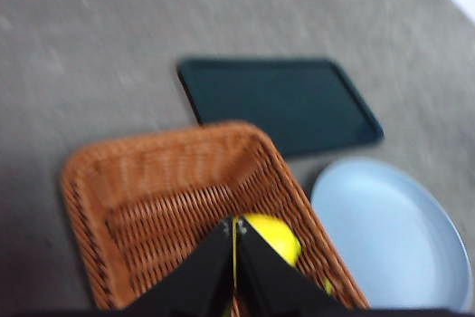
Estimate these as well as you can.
Are you pointing at the black tray near column 286, row 102 closely enough that the miss is under 0.045 meters? Return a boolean.
False
How far does the hand have to reach forward to get level with the basket near column 156, row 192 (meters)? Just the number.
0.231
From the wrist camera, does the basket near column 156, row 192 show up left or right of the gripper?
left
